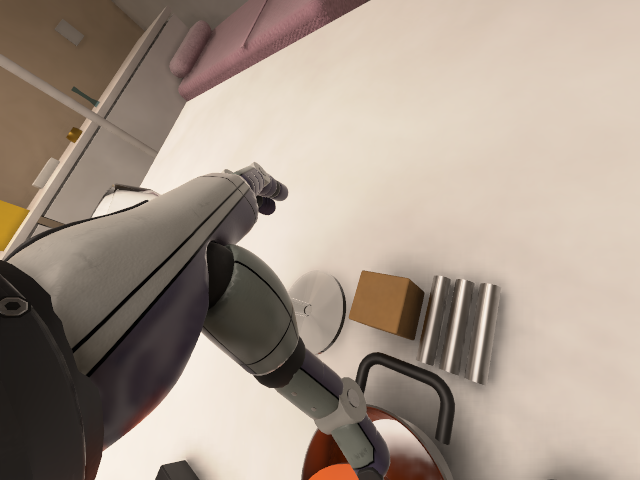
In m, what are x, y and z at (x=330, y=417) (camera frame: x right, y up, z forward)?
(0.004, -0.070, 0.107)

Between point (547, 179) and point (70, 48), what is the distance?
3.428 metres

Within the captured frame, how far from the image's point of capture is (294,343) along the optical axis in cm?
9.9

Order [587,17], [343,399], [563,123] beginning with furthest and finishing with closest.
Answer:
1. [587,17]
2. [563,123]
3. [343,399]

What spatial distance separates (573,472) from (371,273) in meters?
0.188

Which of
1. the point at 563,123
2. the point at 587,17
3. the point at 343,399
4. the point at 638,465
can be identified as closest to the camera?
the point at 343,399

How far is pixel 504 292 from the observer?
0.779 ft

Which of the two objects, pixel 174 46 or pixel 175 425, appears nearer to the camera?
pixel 175 425

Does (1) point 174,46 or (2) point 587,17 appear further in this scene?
(1) point 174,46

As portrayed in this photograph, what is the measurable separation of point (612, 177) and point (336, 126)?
14.25 inches

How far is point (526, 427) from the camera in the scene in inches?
7.77

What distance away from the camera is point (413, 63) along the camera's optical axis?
425 mm

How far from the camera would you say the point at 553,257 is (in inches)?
8.96

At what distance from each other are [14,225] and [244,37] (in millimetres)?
1809

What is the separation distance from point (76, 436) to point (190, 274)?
0.110 feet

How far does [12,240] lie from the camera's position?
5.160ft

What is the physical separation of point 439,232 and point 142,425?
0.561m

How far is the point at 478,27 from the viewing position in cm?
37.7

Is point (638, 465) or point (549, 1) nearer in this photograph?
point (638, 465)

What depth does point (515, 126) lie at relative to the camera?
29.1 centimetres

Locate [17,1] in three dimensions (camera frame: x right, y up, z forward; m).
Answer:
(-2.272, 1.791, 2.025)

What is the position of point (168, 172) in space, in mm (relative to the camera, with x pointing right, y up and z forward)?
(-518, 231, 922)

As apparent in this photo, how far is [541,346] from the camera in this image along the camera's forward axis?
210mm
